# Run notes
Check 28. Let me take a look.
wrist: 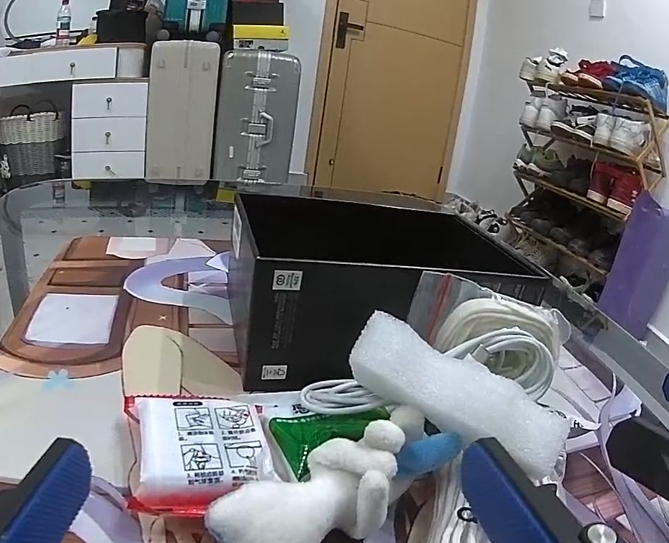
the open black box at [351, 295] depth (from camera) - 22 centimeters
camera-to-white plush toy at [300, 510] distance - 13 centimeters
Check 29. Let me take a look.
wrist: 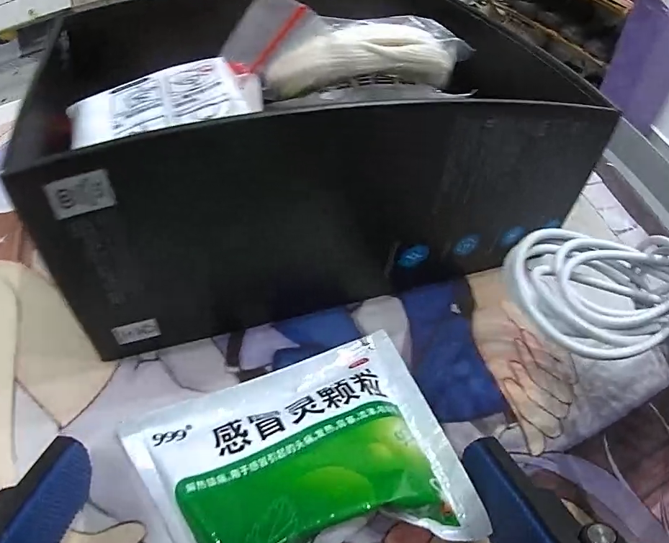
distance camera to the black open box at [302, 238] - 11 centimeters
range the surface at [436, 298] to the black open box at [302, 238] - 6 centimeters
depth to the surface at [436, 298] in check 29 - 16 centimeters
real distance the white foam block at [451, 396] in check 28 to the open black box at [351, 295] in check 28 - 8 centimeters
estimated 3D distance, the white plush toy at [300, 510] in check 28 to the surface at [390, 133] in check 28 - 267 centimeters
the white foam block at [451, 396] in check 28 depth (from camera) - 16 centimeters
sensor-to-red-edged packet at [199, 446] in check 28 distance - 15 centimeters
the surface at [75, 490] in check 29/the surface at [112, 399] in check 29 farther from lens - the surface at [112, 399] in check 29
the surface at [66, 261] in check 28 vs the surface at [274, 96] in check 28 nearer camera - the surface at [66, 261] in check 28
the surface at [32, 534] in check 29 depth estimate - 6 centimeters
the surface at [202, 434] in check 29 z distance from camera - 11 centimeters
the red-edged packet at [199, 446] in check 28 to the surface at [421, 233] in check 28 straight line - 25 centimeters
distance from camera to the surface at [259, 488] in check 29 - 9 centimeters
